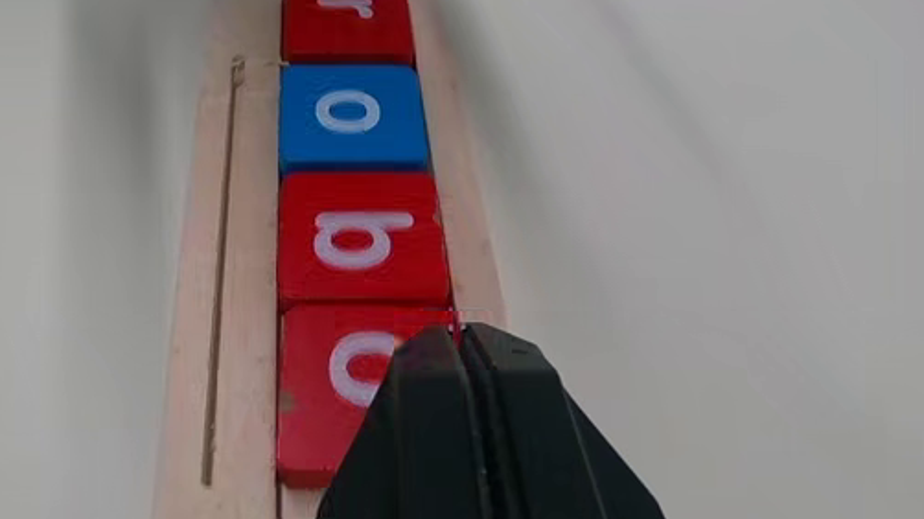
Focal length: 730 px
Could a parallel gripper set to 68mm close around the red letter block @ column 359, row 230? Yes
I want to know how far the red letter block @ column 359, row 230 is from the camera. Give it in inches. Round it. 6in
